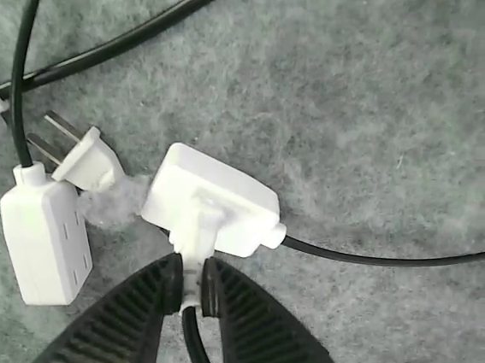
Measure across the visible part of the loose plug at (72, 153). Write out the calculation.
Actual size ≈ 2.1 cm
Edges: (57, 164), (100, 134)
Size in pixels = √((100 − 57)² + (164 − 134)²) = 52 px
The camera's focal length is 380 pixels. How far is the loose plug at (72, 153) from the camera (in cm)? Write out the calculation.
Distance from the camera = focal length × actual size ÷ size in pixels = 380 × 2.1 ÷ 52 = 15.3 cm
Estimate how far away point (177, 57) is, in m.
0.14
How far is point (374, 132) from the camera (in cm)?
15.1
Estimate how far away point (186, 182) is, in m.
0.13
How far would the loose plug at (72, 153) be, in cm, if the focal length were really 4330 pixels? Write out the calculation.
Distance from the camera = focal length × actual size ÷ size in pixels = 4330 × 2.1 ÷ 52 = 174.9 cm
